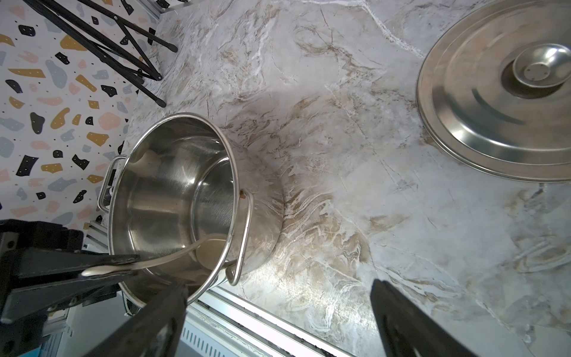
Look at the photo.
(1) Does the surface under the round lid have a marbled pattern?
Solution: Yes, it has a marbled pattern with grey, white and brownish veins.
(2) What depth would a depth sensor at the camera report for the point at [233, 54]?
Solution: 52.7 centimetres.
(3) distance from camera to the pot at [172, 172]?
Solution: 42.3 centimetres.
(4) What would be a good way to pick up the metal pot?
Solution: Grip it by the metal loop handles on its sides and keep it level as you lift.
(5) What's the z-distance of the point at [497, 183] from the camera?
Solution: 27.1 centimetres.
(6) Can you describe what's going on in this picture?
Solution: A black gripper at the left holds a pale utensil that reaches into a shiny metal pot. The pot is at the edge of a grey and brown marbled surface, with a round metal lid lying off to the right. A speckled terrazzo-style pattern and some thin black rods are visible at the upper left.
